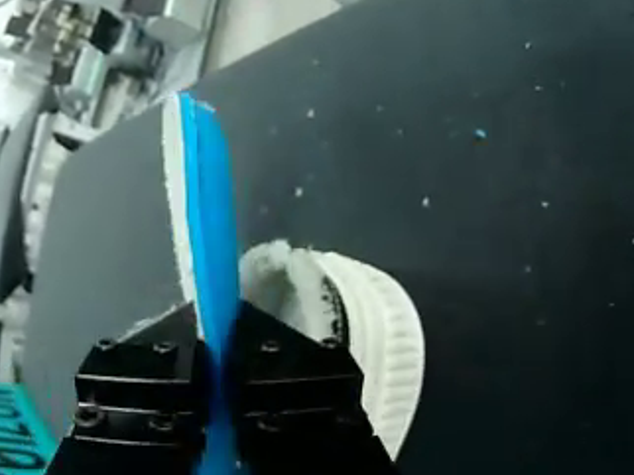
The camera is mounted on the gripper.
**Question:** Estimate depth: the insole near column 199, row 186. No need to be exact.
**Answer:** 10 cm

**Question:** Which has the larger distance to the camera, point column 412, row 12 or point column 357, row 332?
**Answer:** Point column 412, row 12

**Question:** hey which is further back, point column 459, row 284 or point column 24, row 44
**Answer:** Point column 24, row 44

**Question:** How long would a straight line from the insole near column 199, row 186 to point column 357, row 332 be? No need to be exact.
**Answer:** 6 cm

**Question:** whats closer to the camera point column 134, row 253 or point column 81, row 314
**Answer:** Point column 134, row 253

